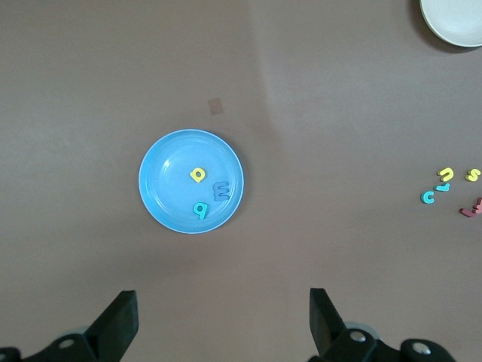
Which direction and how far sideways to align the fingertips with the blue plate located at (191,180) in cm? Leave out the unit. Positive means right.
-9.1

Along the approach axis only, how far from the fingertips to the blue plate located at (191,180) in cm? Leave out the unit.
40.9

